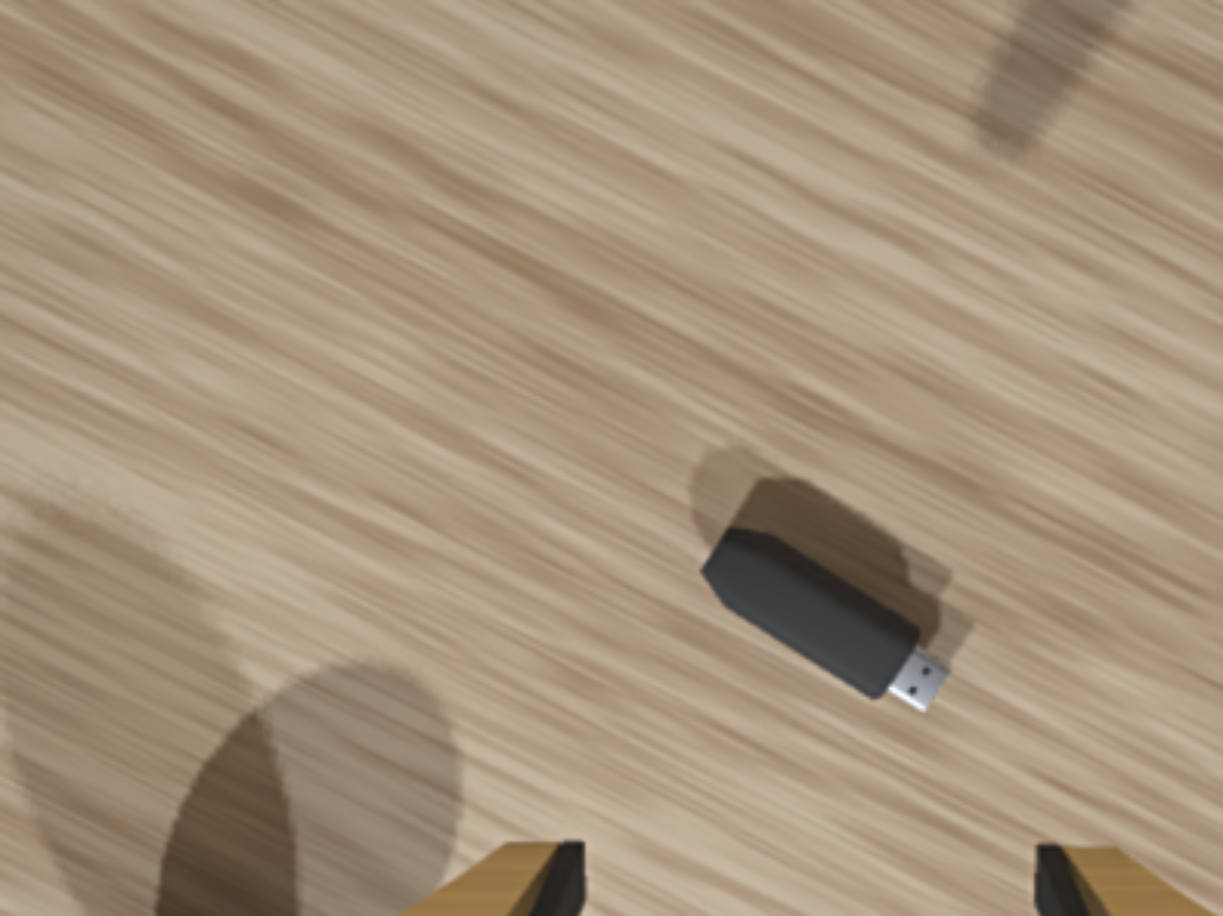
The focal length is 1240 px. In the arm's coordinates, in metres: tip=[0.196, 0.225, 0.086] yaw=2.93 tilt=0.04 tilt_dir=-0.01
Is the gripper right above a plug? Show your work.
Plug: pixel (822, 617)
Where the gripper would land: (827, 672)
Error right in the picture ~ -0.001 m
Error up in the picture ~ 0.011 m
Picture right, in the arm's axes = (cos(yaw), sin(yaw)) = (cos(2.93), sin(2.93)) = (-0.978, 0.210)
Picture up, in the arm's axes = (-sin(yaw), cos(yaw)) = (-0.210, -0.978)
Move = error right * picture right + error up * picture up = -0.001 * (-0.978, 0.210) + 0.011 * (-0.210, -0.978) = (-0.001, -0.011) m
Goal = tip + move = (0.196, 0.225) + (-0.001, -0.011) = (0.195, 0.214) m
Distance to move = sqrt((-0.001)**2 + (-0.011)**2) = 0.011 m
Lined up (within 0.02 m)? 0.011 < 0.02, so yes
